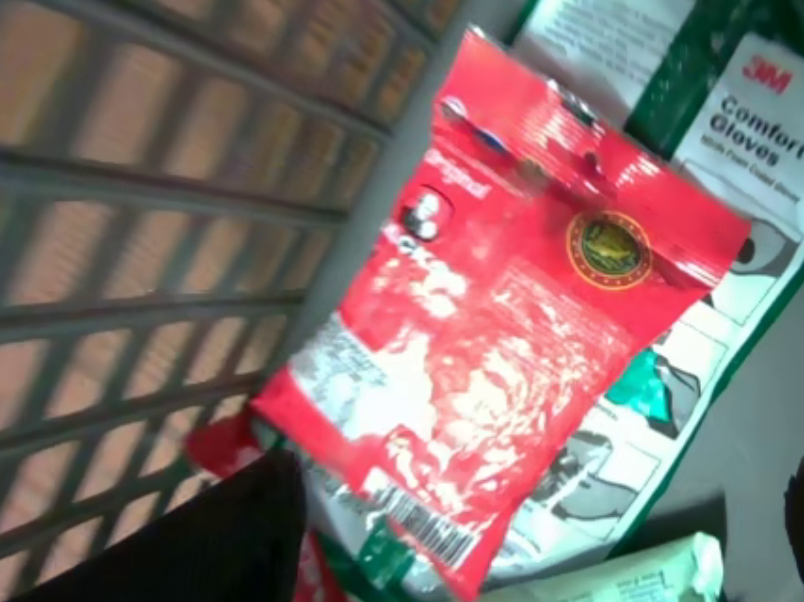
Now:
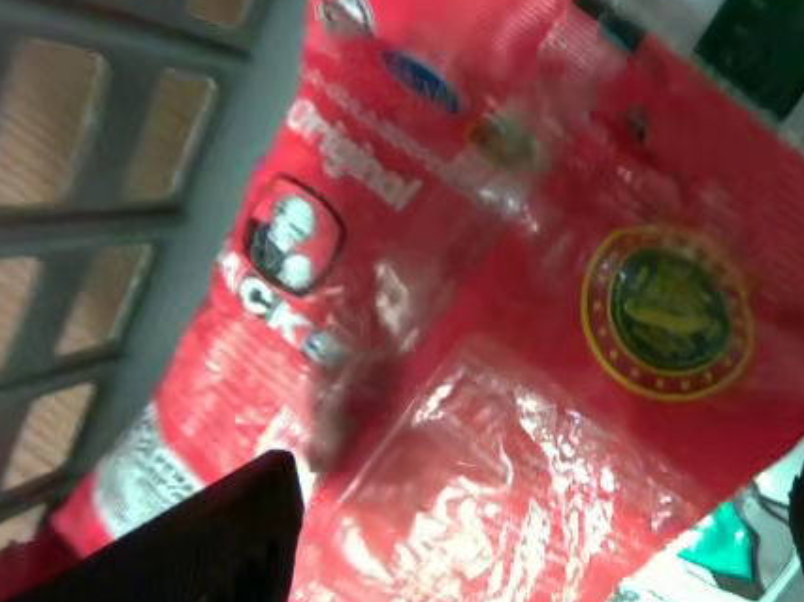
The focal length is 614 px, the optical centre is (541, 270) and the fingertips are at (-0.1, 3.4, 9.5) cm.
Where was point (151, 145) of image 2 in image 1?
[346, 176]
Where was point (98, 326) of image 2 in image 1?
[301, 280]
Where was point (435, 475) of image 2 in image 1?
[493, 332]
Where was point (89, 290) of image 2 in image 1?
[302, 255]
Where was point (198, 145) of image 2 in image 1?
[365, 178]
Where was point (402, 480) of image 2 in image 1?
[476, 335]
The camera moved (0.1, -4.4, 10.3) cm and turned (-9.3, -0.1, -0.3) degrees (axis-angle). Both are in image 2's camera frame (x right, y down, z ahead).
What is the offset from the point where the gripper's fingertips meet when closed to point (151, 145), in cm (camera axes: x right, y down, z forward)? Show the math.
In image 1: (346, 176)
Lens distortion: small
Without the rotation = (346, 176) rotated by (9.3, 0.1, 0.3) degrees = (340, 69)
Parallax in x = 340 − 151 = 189 px
Pixels from centre = 340 − 541 = -201 px
Depth = (focal length × move right − pixels from centre × move ahead) / parallax = (614 × 0.1 − (-201) × 10.3) / 189 = (61.4 − (-2070.3)) / 189 = 2131.7 / 189 = 11.3 cm
Right of the camera = (x − centre x) × depth / focal length = (151 − 541) × 11.3 / 614 = -7.2 cm
Down from the camera = (y − centre y) × depth / focal length = (145 − 270) × 11.3 / 614 = -2.3 cm
Offset = (right, down, depth) − fingertips = (-7.2, -2.3, 11.3) − (-0.1, 3.4, 9.5) = (-7.1, -5.7, 1.8) cm
Is that point where the fingertips would close? no
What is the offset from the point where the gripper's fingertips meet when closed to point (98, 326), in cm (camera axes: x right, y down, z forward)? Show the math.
In image 1: (301, 280)
Lens distortion: small
Without the rotation = (301, 280) rotated by (9.3, 0.1, 0.3) degrees = (300, 178)
Parallax in x = 300 − 98 = 202 px
Pixels from centre = 300 − 541 = -241 px
Depth = (focal length × move right − pixels from centre × move ahead) / parallax = (614 × 0.1 − (-241) × 10.3) / 202 = (61.4 − (-2482.3)) / 202 = 2543.7 / 202 = 12.6 cm
Right of the camera = (x − centre x) × depth / focal length = (98 − 541) × 12.6 / 614 = -9.1 cm
Down from the camera = (y − centre y) × depth / focal length = (326 − 270) × 12.6 / 614 = 1.1 cm
Offset = (right, down, depth) − fingertips = (-9.1, 1.1, 12.6) − (-0.1, 3.4, 9.5) = (-9.0, -2.3, 3.1) cm
Is that point where the fingertips would close? no
